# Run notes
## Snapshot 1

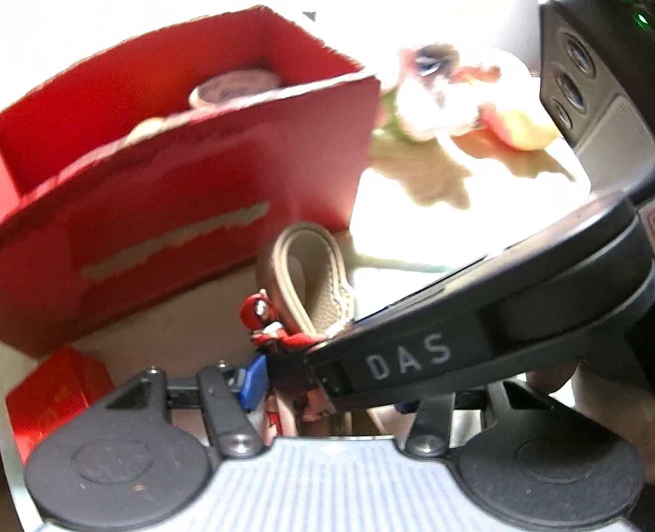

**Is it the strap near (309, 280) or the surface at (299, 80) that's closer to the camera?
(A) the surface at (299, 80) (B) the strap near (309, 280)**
(B)

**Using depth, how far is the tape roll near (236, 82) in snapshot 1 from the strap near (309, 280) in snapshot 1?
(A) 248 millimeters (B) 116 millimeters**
(A)

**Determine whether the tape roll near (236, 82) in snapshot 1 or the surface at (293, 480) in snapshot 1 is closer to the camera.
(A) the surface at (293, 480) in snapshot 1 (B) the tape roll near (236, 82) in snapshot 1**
(A)

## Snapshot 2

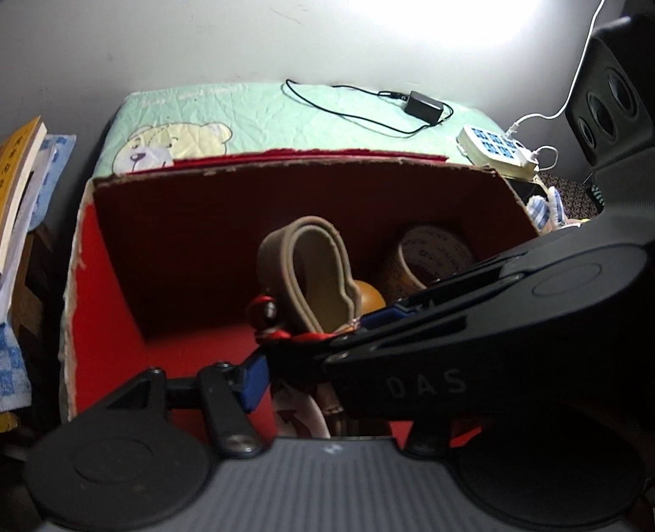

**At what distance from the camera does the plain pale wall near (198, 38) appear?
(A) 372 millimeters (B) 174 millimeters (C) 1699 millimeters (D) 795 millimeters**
(A)

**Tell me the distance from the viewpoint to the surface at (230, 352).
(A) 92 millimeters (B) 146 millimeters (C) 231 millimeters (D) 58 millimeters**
(C)

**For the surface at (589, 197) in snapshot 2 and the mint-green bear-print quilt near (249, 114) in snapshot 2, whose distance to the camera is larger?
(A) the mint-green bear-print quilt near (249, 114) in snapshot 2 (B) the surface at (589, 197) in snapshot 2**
(B)

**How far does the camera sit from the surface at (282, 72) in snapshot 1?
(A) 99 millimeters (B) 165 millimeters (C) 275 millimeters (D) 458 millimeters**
(C)

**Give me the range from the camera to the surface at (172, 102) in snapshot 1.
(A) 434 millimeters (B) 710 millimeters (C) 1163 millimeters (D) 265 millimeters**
(D)

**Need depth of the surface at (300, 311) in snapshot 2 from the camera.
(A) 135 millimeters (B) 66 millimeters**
(A)

